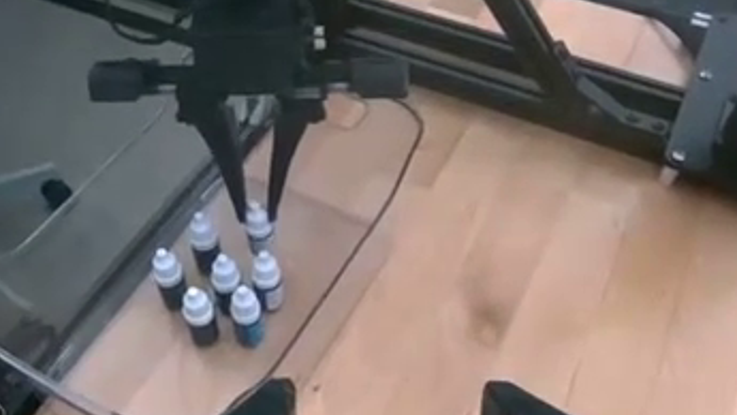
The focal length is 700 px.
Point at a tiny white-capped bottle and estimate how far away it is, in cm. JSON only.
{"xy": [265, 274], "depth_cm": 43.6}
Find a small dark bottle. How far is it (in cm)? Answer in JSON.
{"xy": [199, 313], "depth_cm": 42.3}
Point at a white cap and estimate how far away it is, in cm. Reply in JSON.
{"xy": [246, 311], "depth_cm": 42.2}
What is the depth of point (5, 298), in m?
0.466
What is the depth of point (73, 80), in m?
1.896
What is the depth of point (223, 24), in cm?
36.2
